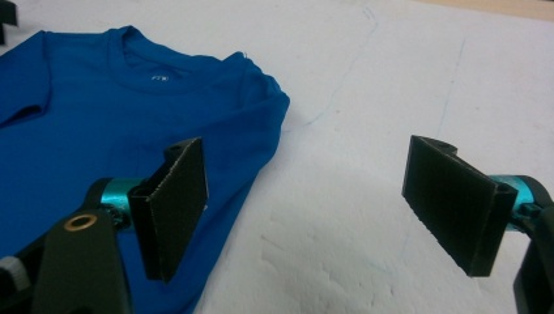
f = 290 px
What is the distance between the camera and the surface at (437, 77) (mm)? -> about 206 millimetres
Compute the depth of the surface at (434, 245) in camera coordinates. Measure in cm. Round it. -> about 14 centimetres
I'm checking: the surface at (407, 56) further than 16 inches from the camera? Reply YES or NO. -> NO
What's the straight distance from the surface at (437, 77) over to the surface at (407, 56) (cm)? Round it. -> about 3 centimetres
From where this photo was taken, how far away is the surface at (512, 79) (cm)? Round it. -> about 20 centimetres
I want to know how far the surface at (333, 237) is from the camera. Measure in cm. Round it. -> about 14 centimetres
